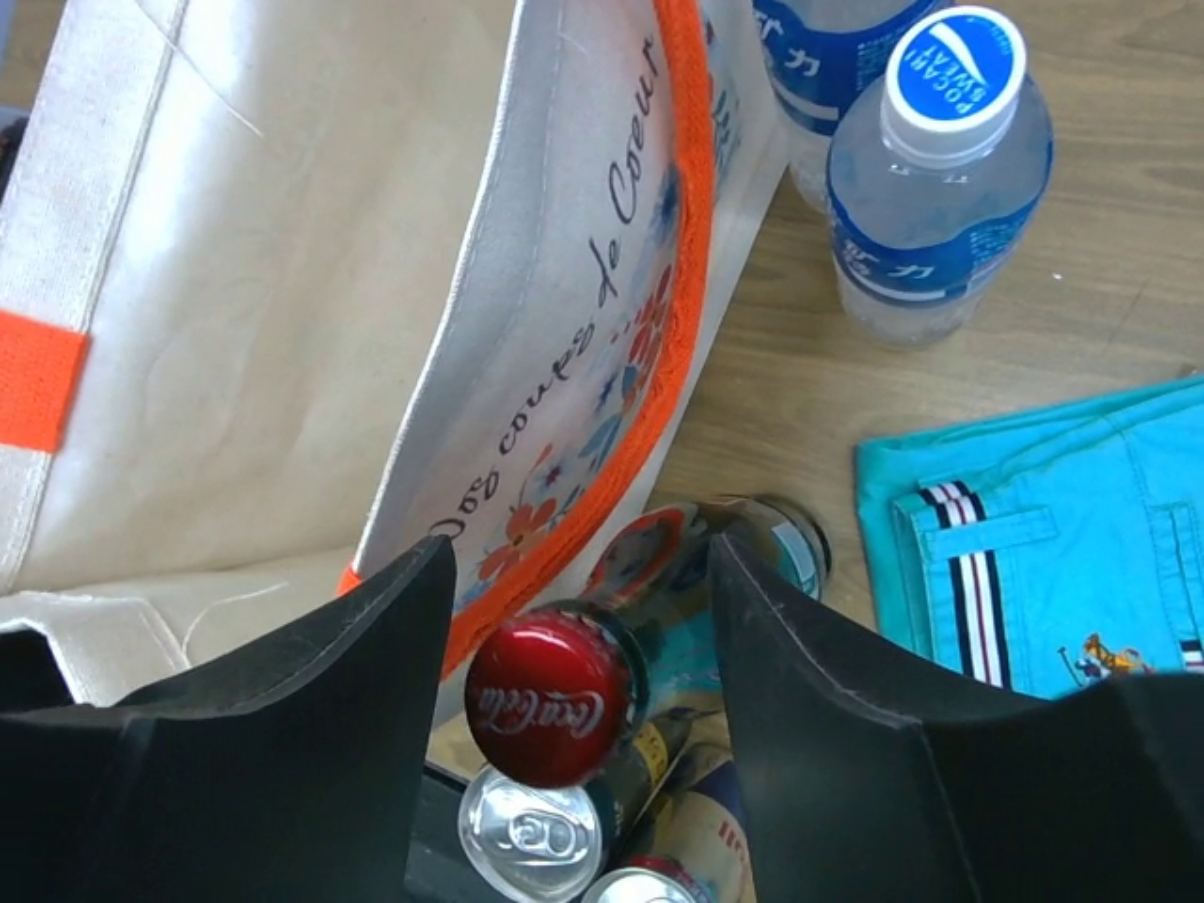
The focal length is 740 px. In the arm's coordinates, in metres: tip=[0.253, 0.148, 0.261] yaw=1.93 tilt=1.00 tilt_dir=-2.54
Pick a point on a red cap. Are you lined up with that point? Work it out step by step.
Red cap: pixel (550, 681)
Going straight down, the gripper lands at: (631, 546)
Gap right in the image ≈ 0.009 m (as if seen from straight overhead; perspective puts the point's pixel left of the landing spot)
Gap up in the image ≈ -0.018 m
Image right, in the arm's axes = (cos(yaw), sin(yaw)) = (cos(1.93), sin(1.93)) = (-0.352, 0.936)
Image up, in the arm's axes = (-sin(yaw), cos(yaw)) = (-0.936, -0.352)
Move = gap right × image right + gap up × image up = 0.009 × (-0.352, 0.936) + (-0.018) × (-0.936, -0.352) = (0.014, 0.015) m
Target = tip + move = (0.253, 0.148) + (0.014, 0.015) = (0.267, 0.163) m
Length of the move = √(0.014² + 0.015²) = 0.021 m
Lined up (within 0.02 m)? 0.021 ≥ 0.02, so no
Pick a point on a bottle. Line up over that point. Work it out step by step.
Bottle: pixel (943, 151)
Going straight down, the gripper lands at: (631, 546)
Gap right in the image ≈ 0.076 m
Gap up in the image ≈ 0.094 m
Image right, in the arm's axes = (cos(yaw), sin(yaw)) = (cos(1.93), sin(1.93)) = (-0.352, 0.936)
Image up, in the arm's axes = (-sin(yaw), cos(yaw)) = (-0.936, -0.352)
Move = gap right × image right + gap up × image up = 0.076 × (-0.352, 0.936) + 0.094 × (-0.936, -0.352) = (-0.115, 0.038) m
Target = tip + move = (0.253, 0.148) + (-0.115, 0.038) = (0.138, 0.186) m
Length of the move = √((-0.115)² + 0.038²) = 0.121 m
Already lined up (within 0.02 m)? 0.121 ≥ 0.02, so no
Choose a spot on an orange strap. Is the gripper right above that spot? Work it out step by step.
Orange strap: pixel (40, 352)
Going straight down, the gripper lands at: (631, 546)
Gap right in the image ≈ -0.178 m
Gap up in the image ≈ 0.058 m
Image right, in the arm's axes = (cos(yaw), sin(yaw)) = (cos(1.93), sin(1.93)) = (-0.352, 0.936)
Image up, in the arm's axes = (-sin(yaw), cos(yaw)) = (-0.936, -0.352)
Move = gap right × image right + gap up × image up = -0.178 × (-0.352, 0.936) + 0.058 × (-0.936, -0.352) = (0.008, -0.187) m
Target = tip + move = (0.253, 0.148) + (0.008, -0.187) = (0.261, -0.039) m
Length of the move = √(0.008² + (-0.187)²) = 0.187 m
Lined up (within 0.02 m)? 0.187 ≥ 0.02, so no
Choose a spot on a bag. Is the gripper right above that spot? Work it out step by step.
Bag: pixel (256, 189)
Going straight down, the gripper lands at: (631, 546)
Gap right in the image ≈ -0.140 m
Gap up in the image ≈ 0.122 m
Image right, in the arm's axes = (cos(yaw), sin(yaw)) = (cos(1.93), sin(1.93)) = (-0.352, 0.936)
Image up, in the arm's axes = (-sin(yaw), cos(yaw)) = (-0.936, -0.352)
Move = gap right × image right + gap up × image up = -0.140 × (-0.352, 0.936) + 0.122 × (-0.936, -0.352) = (-0.065, -0.174) m
Target = tip + move = (0.253, 0.148) + (-0.065, -0.174) = (0.188, -0.026) m
Length of the move = √((-0.065)² + (-0.174)²) = 0.186 m
Lined up (within 0.02 m)? 0.186 ≥ 0.02, so no
